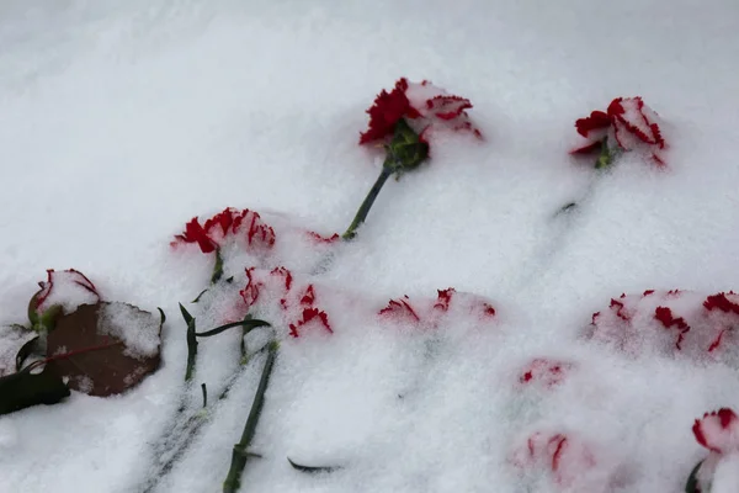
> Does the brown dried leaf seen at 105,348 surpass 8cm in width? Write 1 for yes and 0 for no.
0
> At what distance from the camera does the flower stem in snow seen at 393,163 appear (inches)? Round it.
27in
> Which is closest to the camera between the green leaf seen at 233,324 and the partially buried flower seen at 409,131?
the green leaf
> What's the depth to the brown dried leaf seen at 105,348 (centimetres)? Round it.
60cm
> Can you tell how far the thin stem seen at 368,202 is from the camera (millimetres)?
665mm
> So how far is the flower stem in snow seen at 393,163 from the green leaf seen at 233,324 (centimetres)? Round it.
15cm
